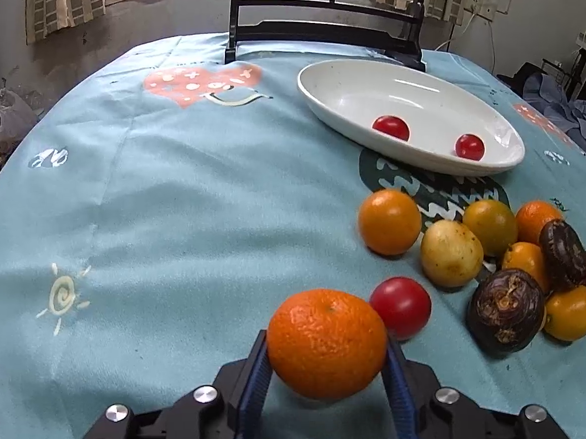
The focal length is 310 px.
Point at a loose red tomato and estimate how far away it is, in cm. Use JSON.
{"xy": [400, 307], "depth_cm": 13.4}
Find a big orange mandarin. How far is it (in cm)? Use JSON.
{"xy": [326, 344], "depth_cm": 9.6}
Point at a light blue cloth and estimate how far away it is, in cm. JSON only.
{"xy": [176, 217], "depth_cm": 17.5}
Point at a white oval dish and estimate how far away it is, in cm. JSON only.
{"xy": [360, 92], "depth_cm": 33.7}
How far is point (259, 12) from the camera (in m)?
0.814
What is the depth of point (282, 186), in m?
0.207
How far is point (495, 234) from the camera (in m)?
0.175
